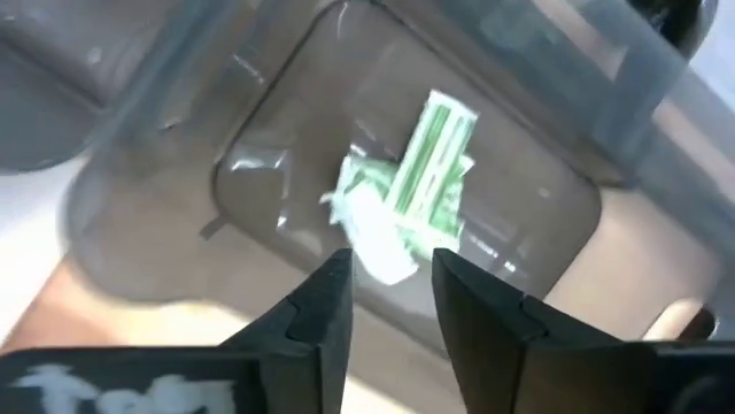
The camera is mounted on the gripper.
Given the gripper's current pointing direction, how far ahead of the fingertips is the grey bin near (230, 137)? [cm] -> 7.2 centimetres.
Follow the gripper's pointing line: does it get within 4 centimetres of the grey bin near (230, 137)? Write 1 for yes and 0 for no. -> 0
